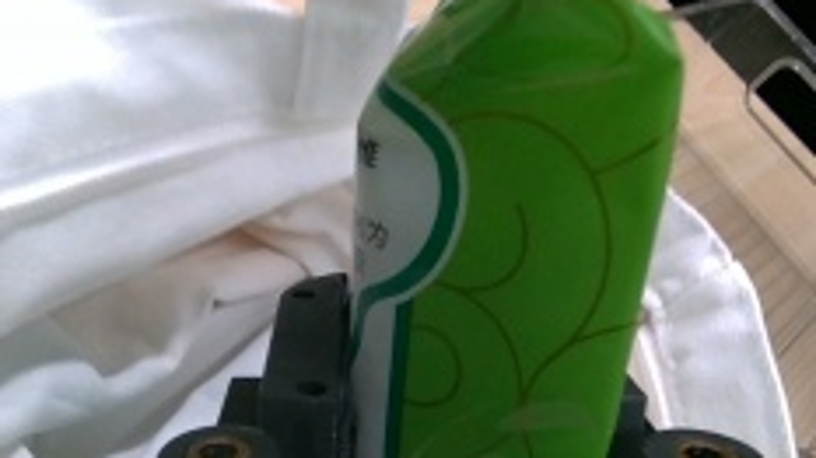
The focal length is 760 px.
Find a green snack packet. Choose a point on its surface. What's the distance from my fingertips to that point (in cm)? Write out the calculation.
Where the fingertips would meet: at (435, 356), depth ≈ 11.2 cm
Green snack packet: at (520, 117), depth ≈ 6.6 cm
Ahead = object depth − fingertip depth = 6.6 − 11.2 = -4.6 cm
Right of the fingertips ≈ 0.3 cm
Down from the fingertips ≈ -2.2 cm
Total distance = √(ahead² + right² + down²) = √((-4.6)² + 0.3² + (-2.2)²) = 5.1 cm
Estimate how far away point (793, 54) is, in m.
0.386
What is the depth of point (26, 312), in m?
0.168
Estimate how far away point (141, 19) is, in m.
0.168
